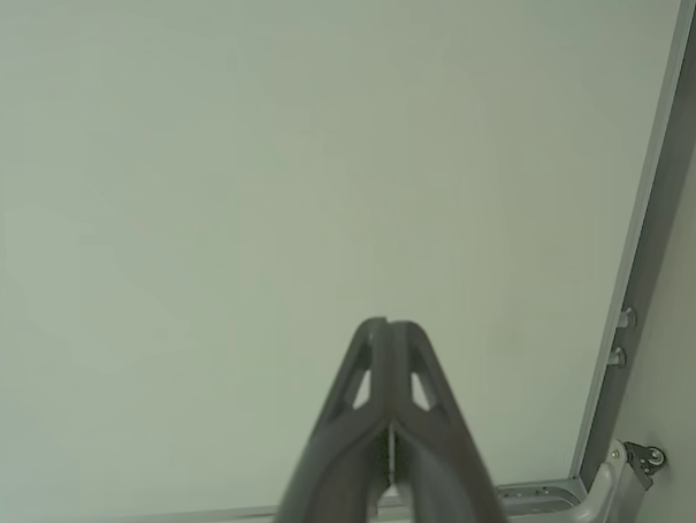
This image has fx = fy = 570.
Q1. Taking depth into account, what's the distance between pixel (152, 468) and pixel (609, 429)?
A1. Measured in 3D, the distance from pixel (152, 468) to pixel (609, 429) is 34.0 inches.

Q2. Work out how far pixel (405, 128) is from pixel (651, 414).
A2. The distance of pixel (405, 128) from pixel (651, 414) is about 24.9 inches.

Q3. For this image, is pixel (651, 414) less than 20 inches away from the camera?
A3. No

Q4. Between pixel (298, 422) and pixel (605, 252), how far is it?
A4. The estimated distance from pixel (298, 422) to pixel (605, 252) is 22.8 inches.

Q5. Can you tell me which is farther away, pixel (605, 252) or pixel (298, 422)?
A5. Of the pair pixel (605, 252) and pixel (298, 422), the one farther out is pixel (298, 422).

Q6. Give the depth of pixel (186, 271) relative to the camera.
A6. Pixel (186, 271) appears at a camera distance of 32.8 inches.

